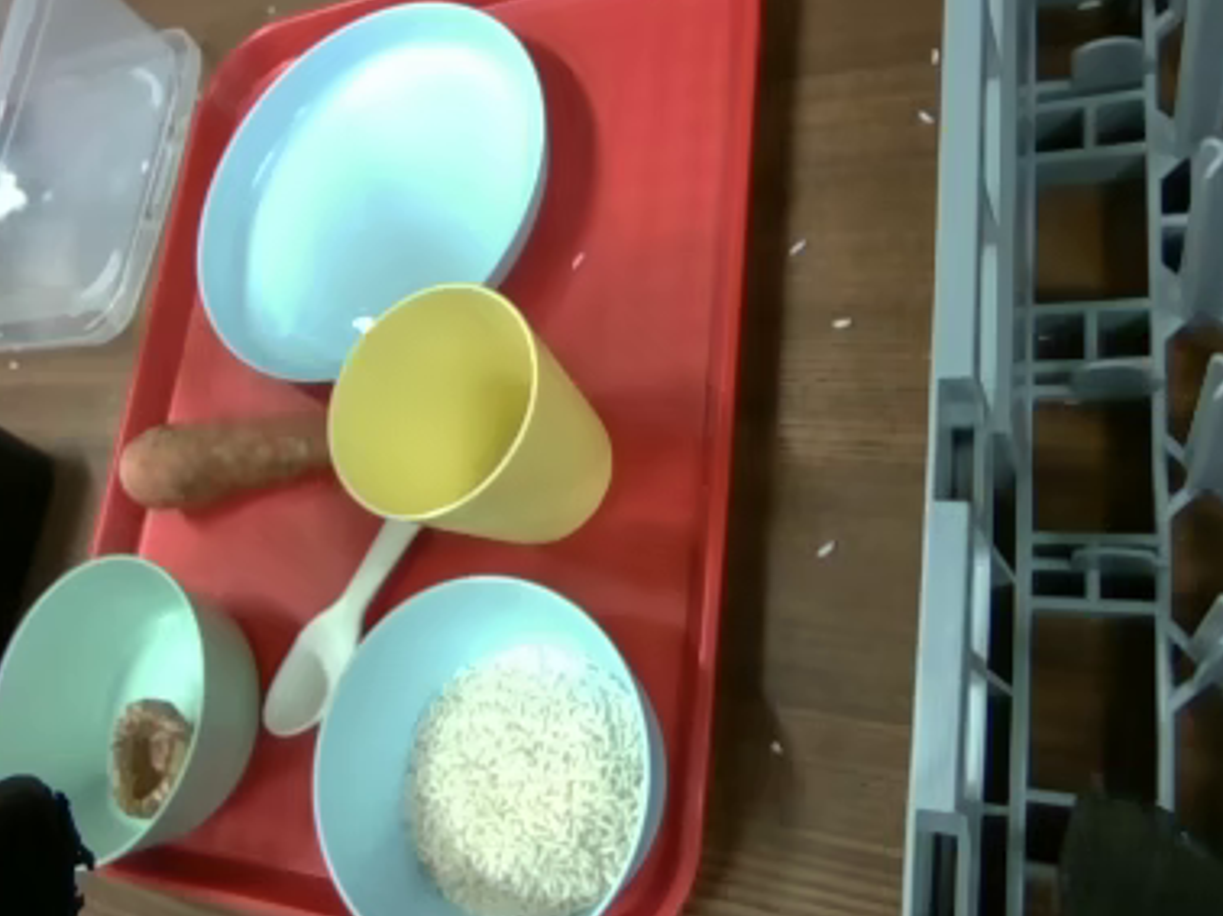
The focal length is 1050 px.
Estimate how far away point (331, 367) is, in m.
0.450
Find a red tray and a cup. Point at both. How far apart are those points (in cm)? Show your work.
Red tray: pixel (626, 1), depth: about 44.8 cm
Cup: pixel (467, 438), depth: about 37.3 cm
Difference across the image: about 19.7 cm
Depth difference = 44.8 - 37.3 = 7.5 cm
Distance = sqrt(difference across the image^2 + depth difference^2) = sqrt(19.7^2 + 7.5^2) = 21.1 cm
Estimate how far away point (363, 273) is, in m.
0.466
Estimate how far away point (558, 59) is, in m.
0.455
